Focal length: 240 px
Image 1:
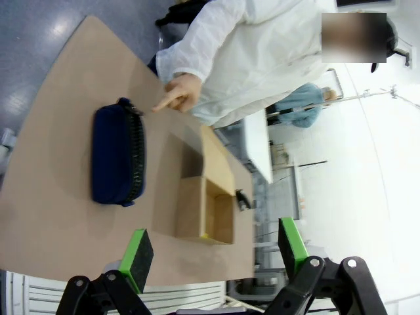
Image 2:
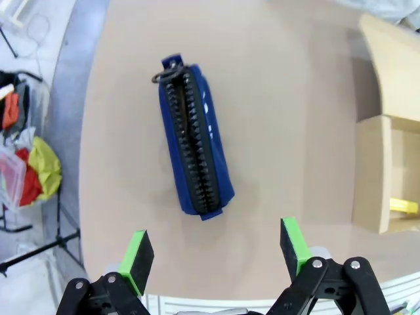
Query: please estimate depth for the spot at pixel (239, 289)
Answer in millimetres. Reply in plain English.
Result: It's 367 mm away.
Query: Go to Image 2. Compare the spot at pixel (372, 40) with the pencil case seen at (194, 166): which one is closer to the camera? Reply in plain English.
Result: The pencil case seen at (194, 166).
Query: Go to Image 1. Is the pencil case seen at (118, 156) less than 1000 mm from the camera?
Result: yes
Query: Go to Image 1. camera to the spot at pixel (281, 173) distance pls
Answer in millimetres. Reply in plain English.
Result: Approximately 4583 mm.
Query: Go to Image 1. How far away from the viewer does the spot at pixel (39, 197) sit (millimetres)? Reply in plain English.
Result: Depth: 327 mm.
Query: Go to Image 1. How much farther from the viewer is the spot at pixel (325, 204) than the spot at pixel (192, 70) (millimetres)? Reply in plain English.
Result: Around 3438 mm deeper.
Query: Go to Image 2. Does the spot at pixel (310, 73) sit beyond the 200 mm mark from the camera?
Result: yes
